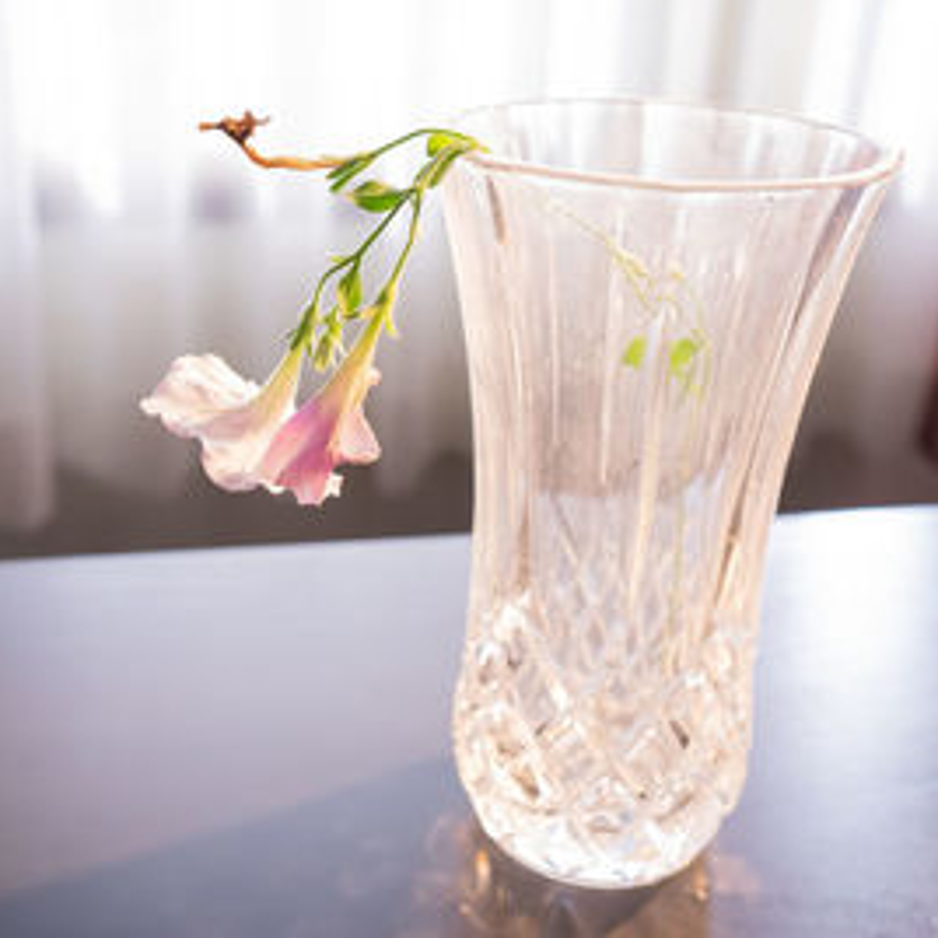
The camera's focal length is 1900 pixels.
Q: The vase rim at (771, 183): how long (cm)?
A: Approx. 11.1 centimetres.
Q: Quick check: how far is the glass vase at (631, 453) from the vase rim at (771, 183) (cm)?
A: Approx. 8.1 centimetres.
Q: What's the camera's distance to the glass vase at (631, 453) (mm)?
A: Approx. 490 millimetres.
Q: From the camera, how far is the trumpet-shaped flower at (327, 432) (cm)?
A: Approx. 47.5 centimetres.
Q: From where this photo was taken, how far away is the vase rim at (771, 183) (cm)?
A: Approx. 44.6 centimetres.
